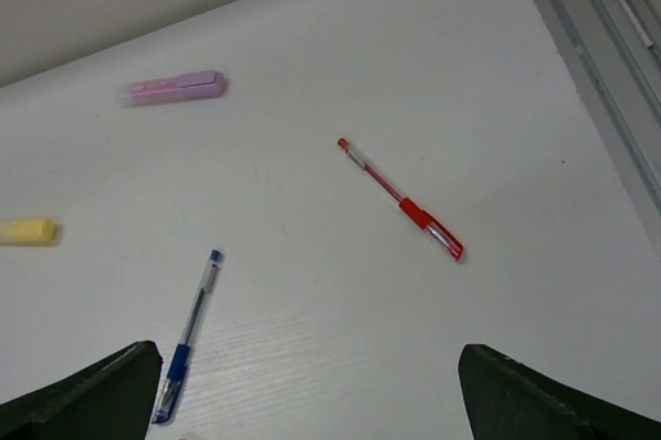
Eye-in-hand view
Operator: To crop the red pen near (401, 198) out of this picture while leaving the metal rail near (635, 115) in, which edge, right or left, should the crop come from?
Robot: Left
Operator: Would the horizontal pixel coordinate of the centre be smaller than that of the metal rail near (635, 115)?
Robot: Yes
